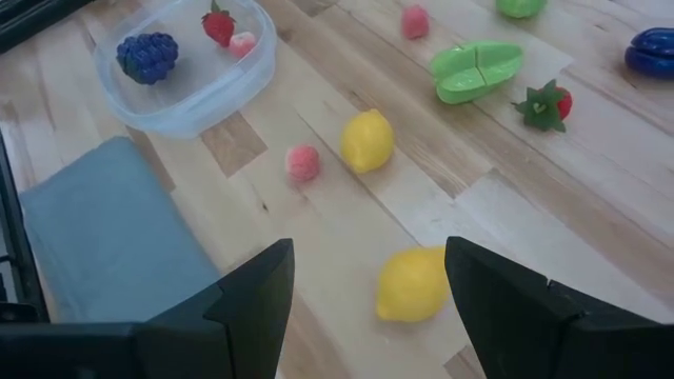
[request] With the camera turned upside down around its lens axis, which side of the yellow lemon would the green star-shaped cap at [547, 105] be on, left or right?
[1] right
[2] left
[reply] 2
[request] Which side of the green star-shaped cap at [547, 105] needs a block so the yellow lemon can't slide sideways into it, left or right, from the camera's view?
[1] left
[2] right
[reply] 1
